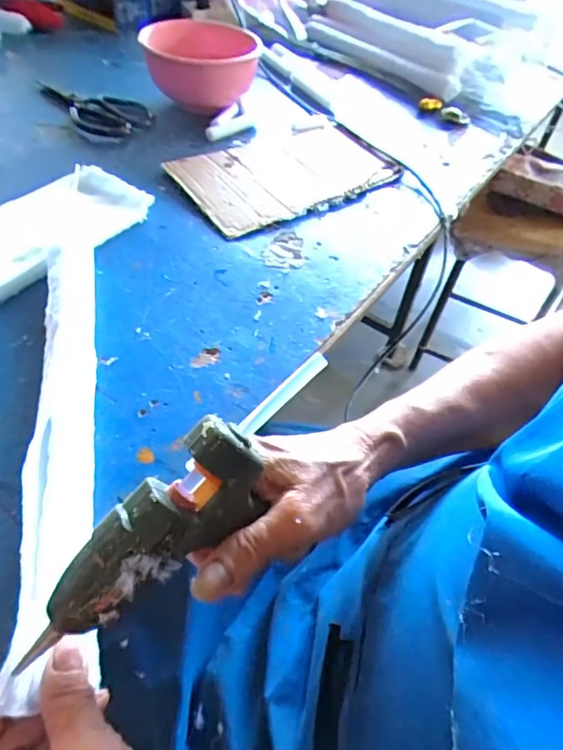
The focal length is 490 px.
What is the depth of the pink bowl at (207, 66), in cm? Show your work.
Edge pixels: (138, 42), (261, 42)
Physical span across the line of sight ≈ 16.0 cm
Span in pixels = 261 - 138 = 123 px
Depth = focal length × physical span / span in pixels = 490 × 16.0 / 123 = 63.7 cm
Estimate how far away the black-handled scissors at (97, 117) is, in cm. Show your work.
Edge pixels: (43, 96), (154, 116)
Physical span across the line of sight ≈ 14.7 cm
Span in pixels = √((154 - 43)² + (116 - 96)²) = 113 px
Depth = focal length × physical span / span in pixels = 490 × 14.7 / 113 = 63.7 cm
